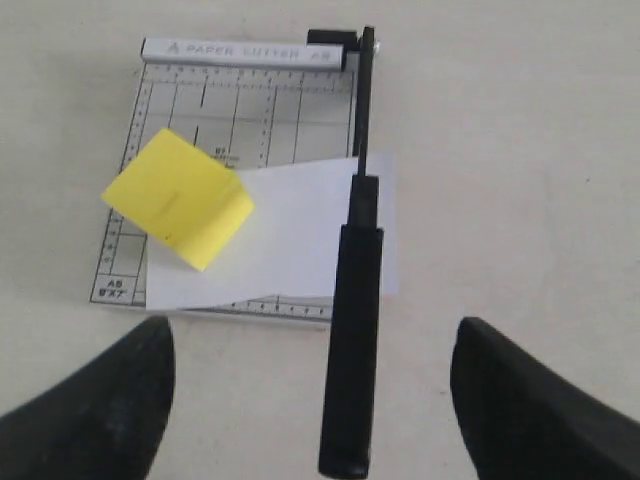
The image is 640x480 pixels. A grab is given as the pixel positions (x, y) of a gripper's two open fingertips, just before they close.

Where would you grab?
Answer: [[143, 249], [224, 161]]

